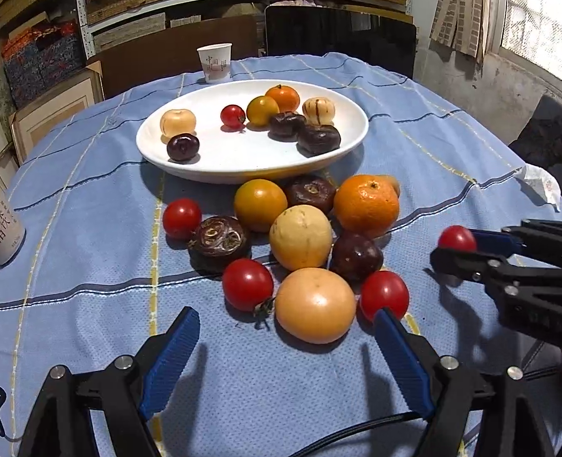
**I'd like to know the distance between the spot at pixel (280, 81) and the spot at pixel (186, 151). (Unit: centimetres)**
21.1

**The spot at pixel (364, 114) from the spot at pixel (326, 147), distance? (Unit: centimetres)**
8.0

**Estimate the camera's range to the spot at pixel (326, 147). (Unit: centimetres)**
23.1

